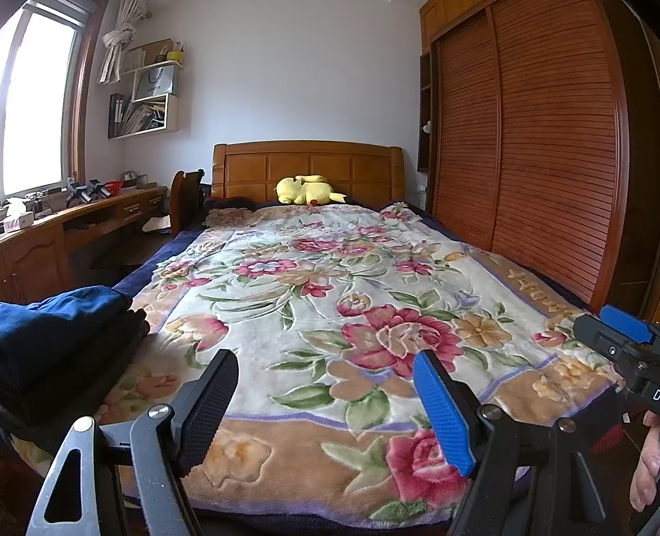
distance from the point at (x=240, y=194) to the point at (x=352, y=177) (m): 0.80
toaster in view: No.
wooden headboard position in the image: (x=306, y=167)
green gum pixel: No green gum in view.
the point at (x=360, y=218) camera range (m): 1.67
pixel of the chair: (x=188, y=199)
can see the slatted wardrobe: Yes.
